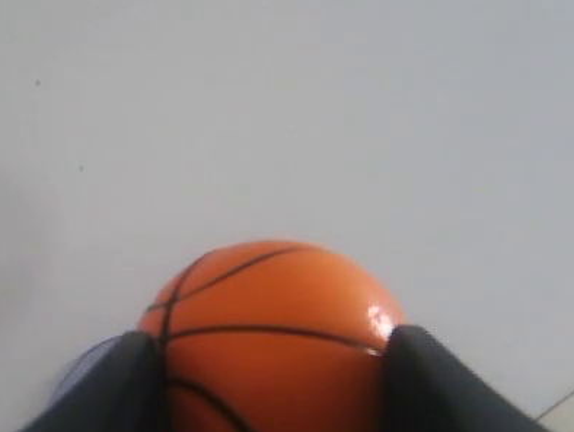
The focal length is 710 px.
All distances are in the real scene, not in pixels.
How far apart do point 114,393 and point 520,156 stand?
25.0cm

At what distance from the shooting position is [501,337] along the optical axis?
0.389 meters

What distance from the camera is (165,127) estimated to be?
0.190 meters

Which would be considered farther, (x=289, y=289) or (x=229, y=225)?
(x=229, y=225)

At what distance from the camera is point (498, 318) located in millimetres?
375

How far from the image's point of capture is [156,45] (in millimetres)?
176

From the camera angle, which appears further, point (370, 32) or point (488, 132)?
point (488, 132)

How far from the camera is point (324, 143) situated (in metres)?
0.229

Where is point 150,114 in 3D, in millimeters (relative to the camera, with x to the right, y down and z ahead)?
(-35, -26, 185)

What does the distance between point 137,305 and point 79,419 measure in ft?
0.439

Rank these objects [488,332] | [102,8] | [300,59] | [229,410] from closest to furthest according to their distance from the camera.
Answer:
[229,410] → [102,8] → [300,59] → [488,332]

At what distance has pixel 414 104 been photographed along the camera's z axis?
0.246m

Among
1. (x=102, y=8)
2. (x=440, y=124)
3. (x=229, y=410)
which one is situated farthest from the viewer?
(x=440, y=124)

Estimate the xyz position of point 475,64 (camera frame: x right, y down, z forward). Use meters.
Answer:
(0.066, -0.053, 0.254)

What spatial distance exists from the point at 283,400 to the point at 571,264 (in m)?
0.324

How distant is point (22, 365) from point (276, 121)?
0.100 m

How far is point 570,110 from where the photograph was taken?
1.014 feet

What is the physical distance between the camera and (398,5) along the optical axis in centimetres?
21.8

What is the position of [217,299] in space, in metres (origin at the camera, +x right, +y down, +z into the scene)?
(-0.011, 0.014, 0.117)

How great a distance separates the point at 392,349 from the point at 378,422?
0.49 inches

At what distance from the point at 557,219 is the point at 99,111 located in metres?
0.252

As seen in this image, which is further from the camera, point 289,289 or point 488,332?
point 488,332

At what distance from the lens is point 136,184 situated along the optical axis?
7.60 inches
